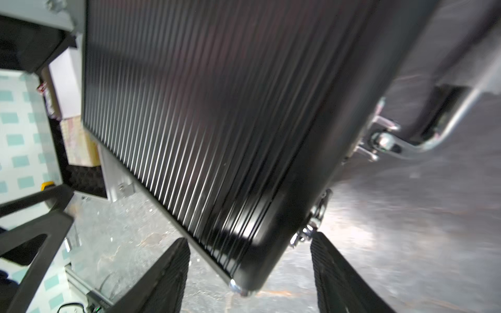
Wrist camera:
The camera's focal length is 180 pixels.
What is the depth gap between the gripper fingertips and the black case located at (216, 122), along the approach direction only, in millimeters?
27
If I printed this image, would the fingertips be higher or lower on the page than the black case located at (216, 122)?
Lower
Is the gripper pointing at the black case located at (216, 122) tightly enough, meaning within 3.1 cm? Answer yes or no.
No
